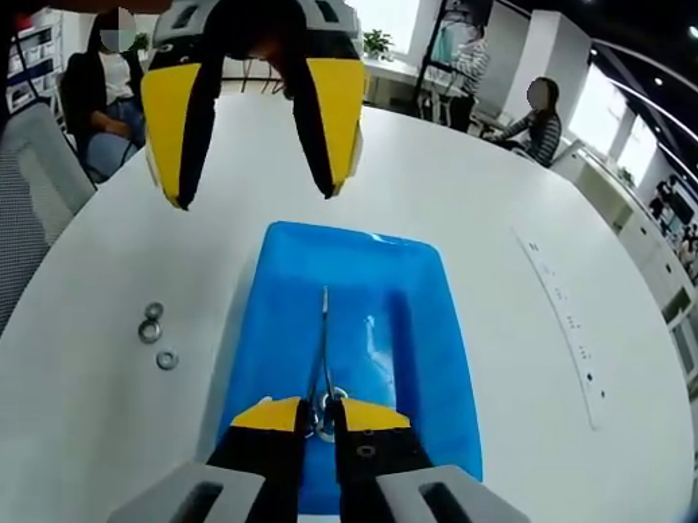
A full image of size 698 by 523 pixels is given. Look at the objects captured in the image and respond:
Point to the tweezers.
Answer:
(324,334)

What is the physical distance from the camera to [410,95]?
2202mm

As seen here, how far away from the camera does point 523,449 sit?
154 millimetres

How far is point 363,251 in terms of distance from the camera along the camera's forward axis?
0.205 m

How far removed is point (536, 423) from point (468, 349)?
97mm

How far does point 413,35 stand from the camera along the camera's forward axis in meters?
2.959

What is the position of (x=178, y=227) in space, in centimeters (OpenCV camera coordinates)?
(-16.3, -3.5, 23.8)

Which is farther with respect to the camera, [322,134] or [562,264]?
[562,264]

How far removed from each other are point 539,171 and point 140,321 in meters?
0.957

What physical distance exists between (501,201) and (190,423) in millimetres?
508

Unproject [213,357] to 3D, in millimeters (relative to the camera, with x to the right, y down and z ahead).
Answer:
(-88, 63, 164)

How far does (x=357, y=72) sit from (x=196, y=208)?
0.241m

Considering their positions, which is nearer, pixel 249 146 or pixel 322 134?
pixel 322 134

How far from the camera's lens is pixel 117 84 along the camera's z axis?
2.534 feet

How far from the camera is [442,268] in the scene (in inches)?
7.46

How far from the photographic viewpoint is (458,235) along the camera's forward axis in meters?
0.324

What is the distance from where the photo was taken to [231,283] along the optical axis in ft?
0.684

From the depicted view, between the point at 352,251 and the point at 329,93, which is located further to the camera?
the point at 352,251
